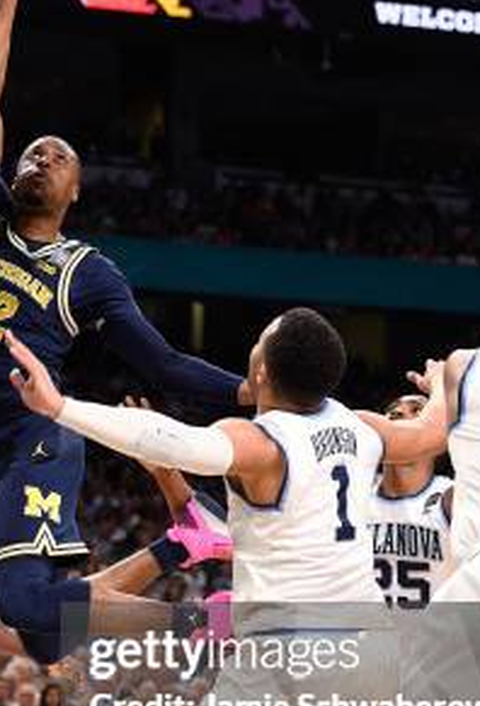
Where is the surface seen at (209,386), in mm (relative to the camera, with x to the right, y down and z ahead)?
(-95, 106, 6954)

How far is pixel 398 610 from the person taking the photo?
26.9 ft

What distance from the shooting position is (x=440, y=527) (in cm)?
871

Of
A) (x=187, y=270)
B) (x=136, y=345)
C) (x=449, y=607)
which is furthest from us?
(x=187, y=270)

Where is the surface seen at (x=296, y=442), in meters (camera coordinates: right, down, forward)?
(0.16, 0.25, 6.14)

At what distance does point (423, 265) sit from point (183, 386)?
75.2ft

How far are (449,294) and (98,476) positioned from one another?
6.08m

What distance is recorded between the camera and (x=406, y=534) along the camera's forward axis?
28.5ft

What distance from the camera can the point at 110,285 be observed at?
729cm

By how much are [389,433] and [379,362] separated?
27.0m

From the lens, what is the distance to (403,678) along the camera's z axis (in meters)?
5.72

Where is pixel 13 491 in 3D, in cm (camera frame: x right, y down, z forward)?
(-72, 44, 705)

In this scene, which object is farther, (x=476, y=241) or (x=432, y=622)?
(x=476, y=241)

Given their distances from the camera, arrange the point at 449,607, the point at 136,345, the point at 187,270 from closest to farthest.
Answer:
the point at 449,607 → the point at 136,345 → the point at 187,270

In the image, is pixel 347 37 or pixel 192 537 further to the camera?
pixel 347 37

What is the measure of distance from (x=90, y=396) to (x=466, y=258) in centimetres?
582

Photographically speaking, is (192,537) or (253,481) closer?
(253,481)

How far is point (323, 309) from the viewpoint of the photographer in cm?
3247

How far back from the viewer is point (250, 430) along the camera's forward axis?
238 inches

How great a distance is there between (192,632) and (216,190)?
898 inches

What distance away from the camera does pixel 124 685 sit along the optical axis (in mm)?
13401

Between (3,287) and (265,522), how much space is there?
146 centimetres

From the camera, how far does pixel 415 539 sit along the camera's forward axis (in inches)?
342
